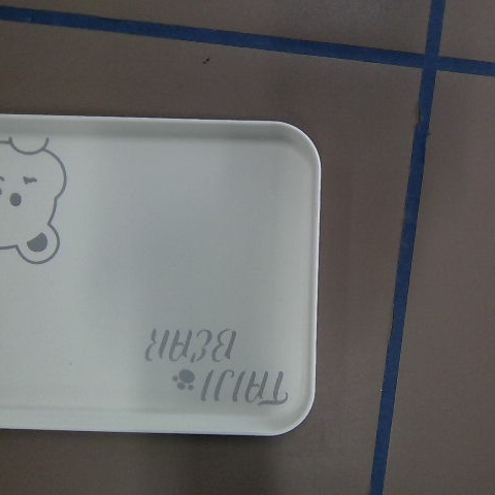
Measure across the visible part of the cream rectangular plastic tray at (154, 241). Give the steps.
Real size ≈ 22.6 cm
Edge pixels: (146, 431), (154, 119)
Apparent size = √((154 - 146)² + (431 - 119)²) = 312 px
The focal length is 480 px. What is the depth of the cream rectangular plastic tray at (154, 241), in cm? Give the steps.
Depth = focal length · real size / apparent size = 480 · 22.6 / 312 = 34.8 cm
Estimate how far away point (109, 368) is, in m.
0.350
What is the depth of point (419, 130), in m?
0.346
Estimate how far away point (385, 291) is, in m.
0.351
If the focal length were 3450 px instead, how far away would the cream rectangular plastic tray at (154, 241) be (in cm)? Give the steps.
Depth = focal length · real size / apparent size = 3450 · 22.6 / 312 = 249.9 cm
